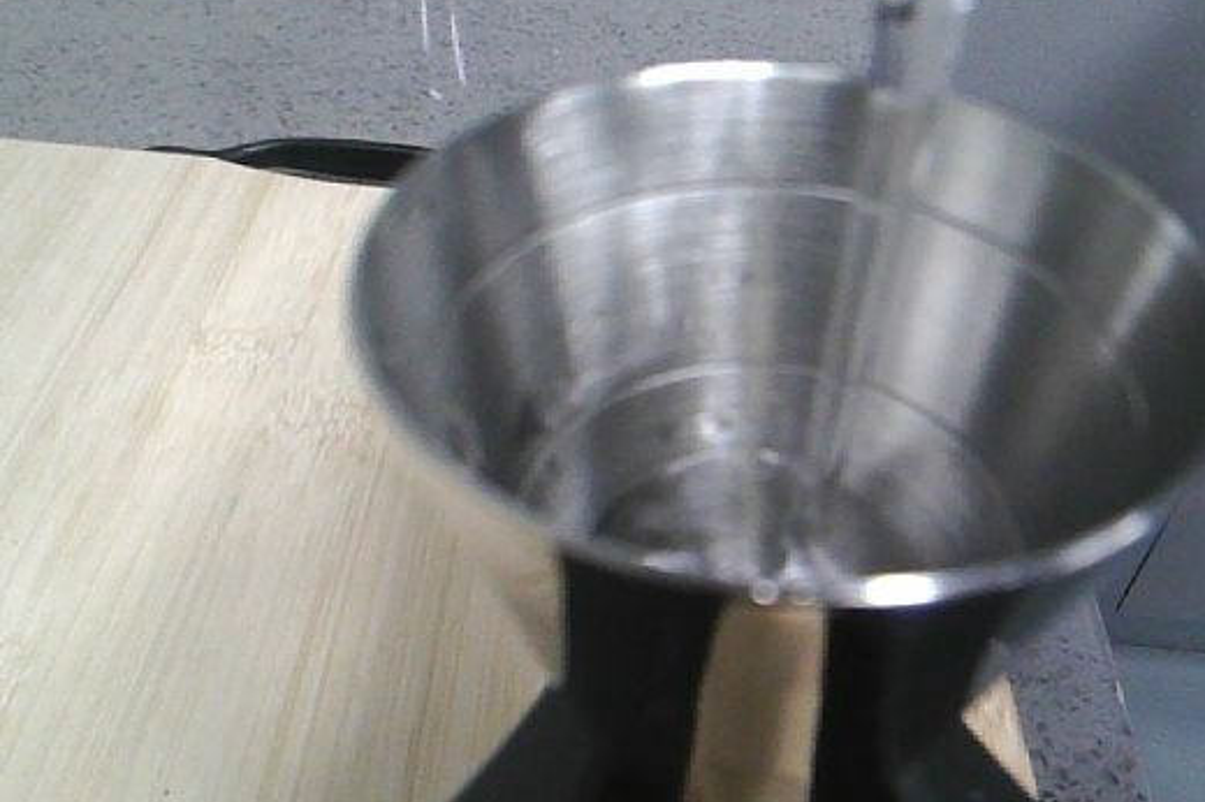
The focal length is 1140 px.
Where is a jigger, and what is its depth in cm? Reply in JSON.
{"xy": [791, 376], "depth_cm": 12.9}
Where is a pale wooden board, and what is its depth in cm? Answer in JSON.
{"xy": [265, 666], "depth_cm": 18.7}
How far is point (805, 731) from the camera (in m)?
0.072
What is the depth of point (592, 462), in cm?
12.3
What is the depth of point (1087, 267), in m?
0.101
